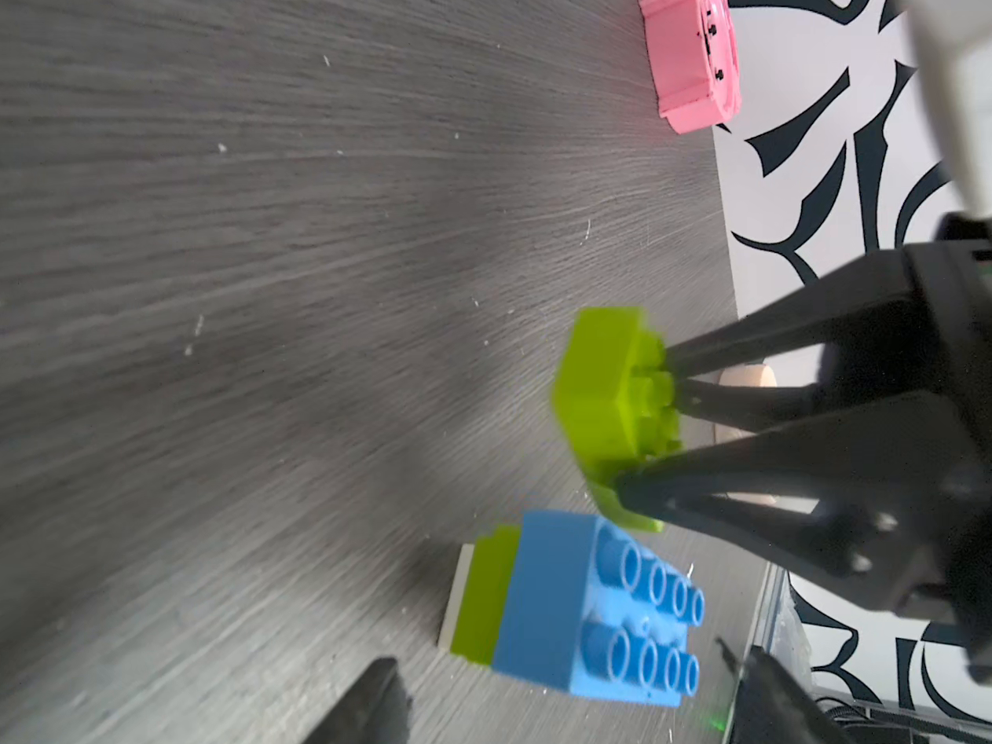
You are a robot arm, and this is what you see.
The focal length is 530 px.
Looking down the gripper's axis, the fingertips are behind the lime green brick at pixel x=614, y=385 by 0.044 m.
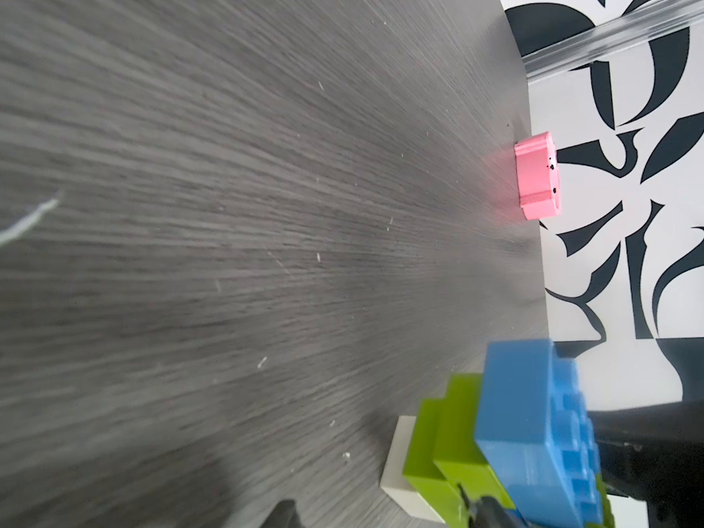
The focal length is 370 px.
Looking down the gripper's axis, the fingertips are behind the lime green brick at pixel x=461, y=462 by 0.018 m.
